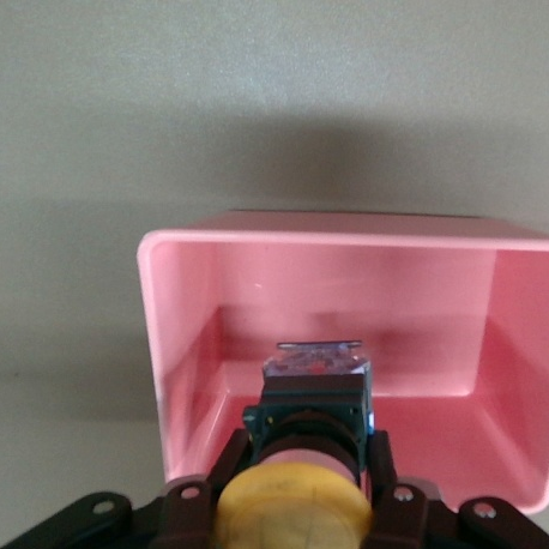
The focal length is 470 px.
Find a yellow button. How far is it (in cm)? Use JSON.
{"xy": [294, 518], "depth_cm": 10.2}
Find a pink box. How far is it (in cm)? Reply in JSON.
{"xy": [472, 312], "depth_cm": 22.6}
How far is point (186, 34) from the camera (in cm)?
17.8
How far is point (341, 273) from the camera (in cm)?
21.5
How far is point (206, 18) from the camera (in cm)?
17.7
